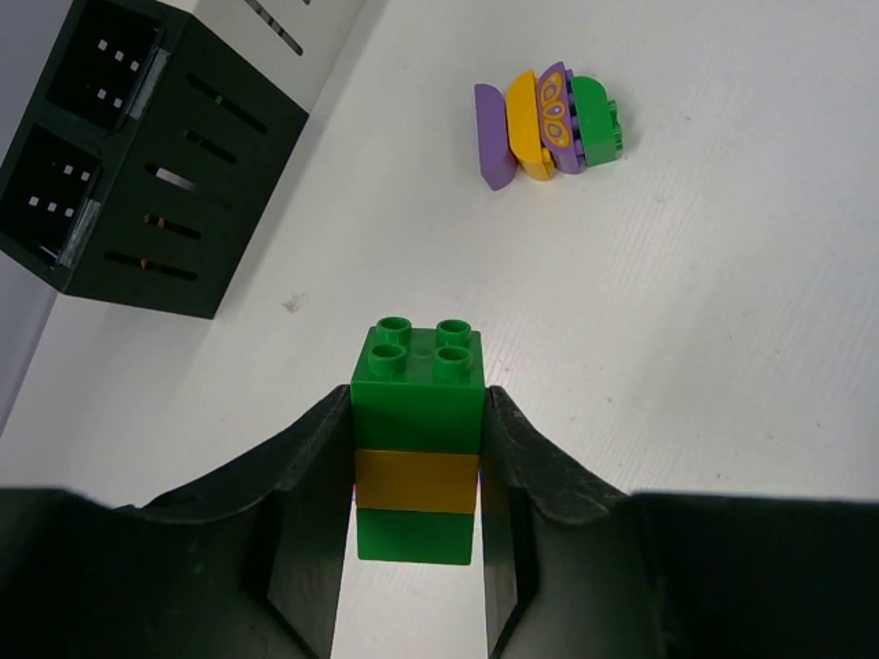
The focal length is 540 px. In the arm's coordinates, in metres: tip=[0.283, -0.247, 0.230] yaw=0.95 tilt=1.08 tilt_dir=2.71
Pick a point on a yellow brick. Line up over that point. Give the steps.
Yellow brick: at (414, 481)
Going straight down, the gripper lands at: (414, 399)
Offset right in the picture: about 0.004 m
Offset up in the picture: about -0.021 m
Picture right, in the arm's axes = (cos(yaw), sin(yaw)) = (cos(0.95), sin(0.95)) = (0.582, 0.813)
Picture up, in the arm's axes = (-sin(yaw), cos(yaw)) = (-0.813, 0.582)
Move = offset right * picture right + offset up * picture up = 0.004 * (0.582, 0.813) + (-0.021) * (-0.813, 0.582) = (0.019, -0.009) m
Target = tip + move = (0.283, -0.247) + (0.019, -0.009) = (0.302, -0.256) m
Length of the move = sqrt(0.019^2 + (-0.009)^2) = 0.021 m
Already lined up (within 0.02 m)? 0.021 >= 0.02, so no
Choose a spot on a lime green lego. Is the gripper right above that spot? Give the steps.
Lime green lego: at (596, 113)
Going straight down, the gripper lands at: (414, 399)
Offset right in the picture: about 0.047 m
Offset up in the picture: about 0.180 m
Picture right, in the arm's axes = (cos(yaw), sin(yaw)) = (cos(0.95), sin(0.95)) = (0.582, 0.813)
Picture up, in the arm's axes = (-sin(yaw), cos(yaw)) = (-0.813, 0.582)
Move = offset right * picture right + offset up * picture up = 0.047 * (0.582, 0.813) + 0.180 * (-0.813, 0.582) = (-0.119, 0.143) m
Target = tip + move = (0.283, -0.247) + (-0.119, 0.143) = (0.164, -0.104) m
Length of the move = sqrt((-0.119)^2 + 0.143^2) = 0.186 m
Lined up (within 0.02 m)? 0.186 >= 0.02, so no
